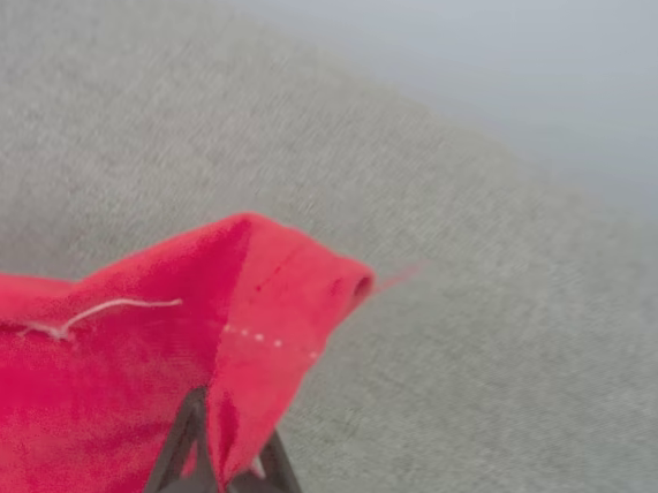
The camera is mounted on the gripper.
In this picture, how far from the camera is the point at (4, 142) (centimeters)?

21.0

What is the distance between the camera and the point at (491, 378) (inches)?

8.7

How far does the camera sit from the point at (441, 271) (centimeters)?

23.4

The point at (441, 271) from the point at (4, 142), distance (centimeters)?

17.8

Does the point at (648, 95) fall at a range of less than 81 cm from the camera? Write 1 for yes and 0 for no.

1

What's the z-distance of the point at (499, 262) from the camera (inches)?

9.6

